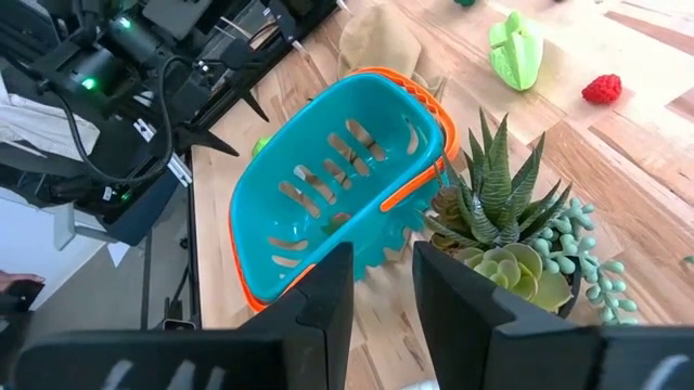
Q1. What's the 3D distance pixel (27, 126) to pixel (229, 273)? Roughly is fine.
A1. 161cm or so.

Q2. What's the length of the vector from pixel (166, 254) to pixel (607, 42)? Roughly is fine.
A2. Just about 254cm.

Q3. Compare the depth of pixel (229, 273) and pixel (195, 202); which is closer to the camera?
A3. Pixel (229, 273) is the nearer one.

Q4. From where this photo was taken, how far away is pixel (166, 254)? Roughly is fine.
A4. Somewhere near 232cm.

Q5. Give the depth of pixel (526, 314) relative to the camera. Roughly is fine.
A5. Pixel (526, 314) sits about 6cm away.

